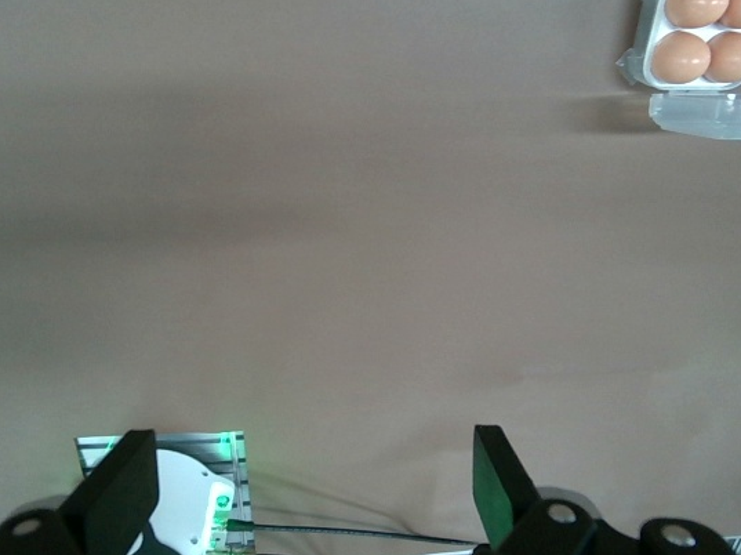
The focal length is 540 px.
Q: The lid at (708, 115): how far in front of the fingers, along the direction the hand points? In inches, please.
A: Around 9.5 inches forward.
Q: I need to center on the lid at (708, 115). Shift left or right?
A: From what I can see, right.
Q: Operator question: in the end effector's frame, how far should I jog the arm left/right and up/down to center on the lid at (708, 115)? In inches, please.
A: You'd move 10.8 inches right and 5.1 inches up.
